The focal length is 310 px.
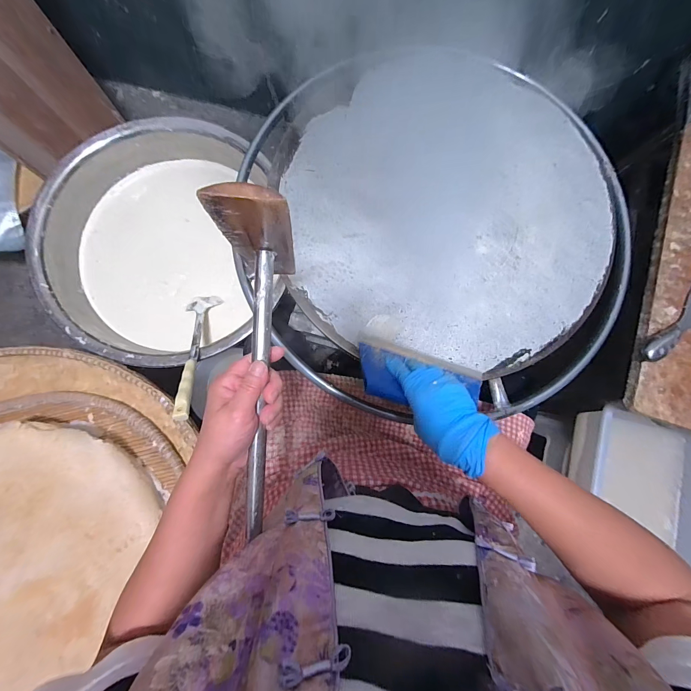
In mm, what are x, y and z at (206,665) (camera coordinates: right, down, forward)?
(-86, 197, 190)

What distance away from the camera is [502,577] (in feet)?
0.715

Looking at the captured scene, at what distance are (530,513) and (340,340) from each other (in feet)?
1.029

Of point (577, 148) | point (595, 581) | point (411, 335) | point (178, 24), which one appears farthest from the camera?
point (178, 24)

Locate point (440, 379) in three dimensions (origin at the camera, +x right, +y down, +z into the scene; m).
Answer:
(0.112, 0.040, 0.368)

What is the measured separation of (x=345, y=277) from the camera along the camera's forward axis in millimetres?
496

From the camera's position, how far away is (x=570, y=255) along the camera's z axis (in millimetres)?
517

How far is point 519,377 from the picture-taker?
0.620 m

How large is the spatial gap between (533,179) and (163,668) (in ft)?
2.397

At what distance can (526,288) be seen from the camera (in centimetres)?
50.5

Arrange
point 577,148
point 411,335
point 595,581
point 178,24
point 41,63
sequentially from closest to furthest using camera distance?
point 595,581
point 411,335
point 577,148
point 41,63
point 178,24

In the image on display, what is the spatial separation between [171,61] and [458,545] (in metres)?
1.572

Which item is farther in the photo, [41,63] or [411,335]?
[41,63]

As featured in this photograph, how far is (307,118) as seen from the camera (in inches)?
20.71

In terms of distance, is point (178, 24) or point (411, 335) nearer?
point (411, 335)

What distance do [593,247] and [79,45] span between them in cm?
153.7

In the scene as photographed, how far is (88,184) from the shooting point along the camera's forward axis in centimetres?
70.1

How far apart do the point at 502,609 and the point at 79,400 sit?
0.763 m

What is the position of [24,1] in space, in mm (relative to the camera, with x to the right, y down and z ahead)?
(-696, -746, 670)

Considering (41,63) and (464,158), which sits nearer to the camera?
(464,158)

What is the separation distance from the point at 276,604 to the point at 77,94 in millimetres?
1231

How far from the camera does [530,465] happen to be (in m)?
0.316

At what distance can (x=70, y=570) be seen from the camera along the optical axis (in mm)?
537
